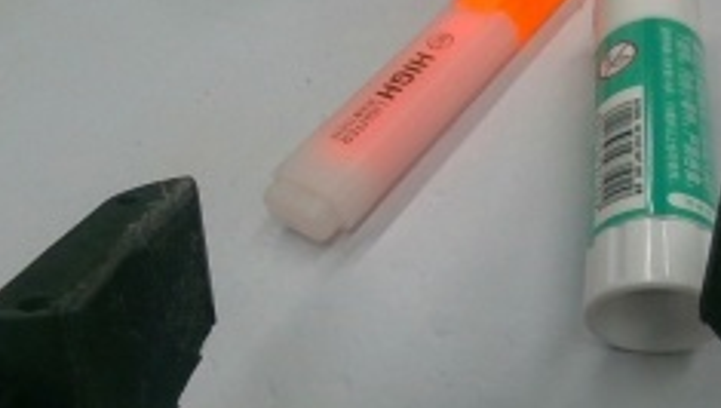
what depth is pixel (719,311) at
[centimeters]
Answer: 9.2
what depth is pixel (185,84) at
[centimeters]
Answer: 23.2
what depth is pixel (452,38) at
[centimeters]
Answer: 18.2
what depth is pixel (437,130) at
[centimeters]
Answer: 17.4
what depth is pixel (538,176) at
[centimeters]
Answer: 16.1
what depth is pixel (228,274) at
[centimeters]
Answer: 17.0
